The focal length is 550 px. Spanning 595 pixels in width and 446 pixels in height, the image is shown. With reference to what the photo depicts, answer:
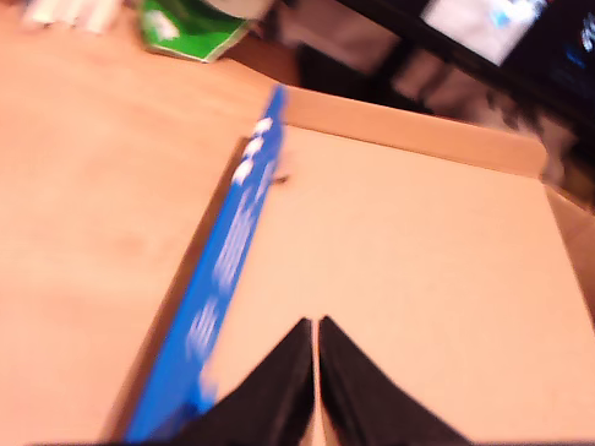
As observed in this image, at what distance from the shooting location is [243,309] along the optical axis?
0.288 m

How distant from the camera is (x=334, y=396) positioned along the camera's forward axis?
0.100 meters

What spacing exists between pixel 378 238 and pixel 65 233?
0.183 meters

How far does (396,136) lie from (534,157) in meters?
0.106

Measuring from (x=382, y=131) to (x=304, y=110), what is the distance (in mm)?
60

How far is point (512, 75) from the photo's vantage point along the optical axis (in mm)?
489

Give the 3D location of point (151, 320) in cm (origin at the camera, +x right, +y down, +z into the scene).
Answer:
(-7.7, 5.2, 29.5)

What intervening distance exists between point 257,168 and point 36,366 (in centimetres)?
15.2

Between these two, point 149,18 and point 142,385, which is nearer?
point 142,385

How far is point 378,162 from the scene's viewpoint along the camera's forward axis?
0.398 metres

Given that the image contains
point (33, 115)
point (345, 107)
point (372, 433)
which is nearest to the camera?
point (372, 433)

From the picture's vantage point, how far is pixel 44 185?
1.035 ft

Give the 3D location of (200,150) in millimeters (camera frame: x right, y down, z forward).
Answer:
(-72, -54, 408)

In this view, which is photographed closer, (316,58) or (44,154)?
(44,154)

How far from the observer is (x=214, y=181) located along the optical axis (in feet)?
1.287

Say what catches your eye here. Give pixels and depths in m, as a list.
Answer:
- open lid (411,267): 0.337 m

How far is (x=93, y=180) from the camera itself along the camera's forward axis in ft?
1.105

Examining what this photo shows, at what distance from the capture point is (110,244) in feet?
1.027
